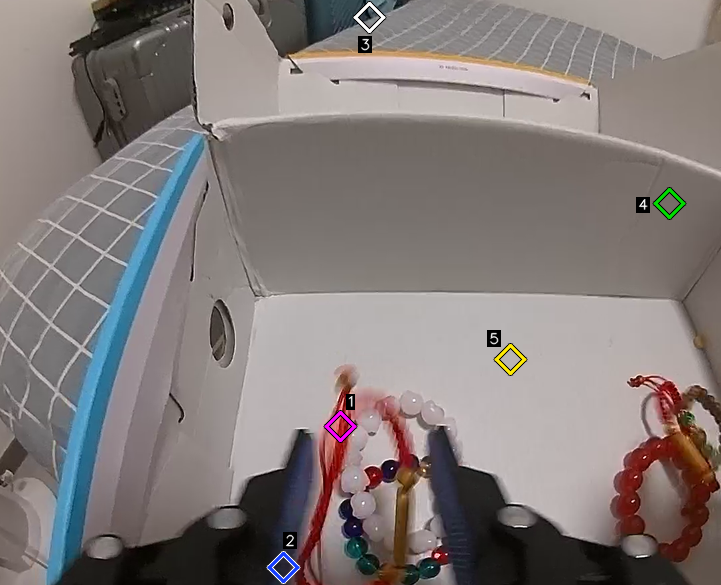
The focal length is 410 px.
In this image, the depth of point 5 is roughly 23 centimeters.
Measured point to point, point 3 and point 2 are 116 centimeters apart.
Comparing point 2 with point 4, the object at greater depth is point 4.
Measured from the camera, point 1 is 20 centimeters away.
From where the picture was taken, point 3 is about 91 centimeters away.
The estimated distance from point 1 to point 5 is 11 centimeters.
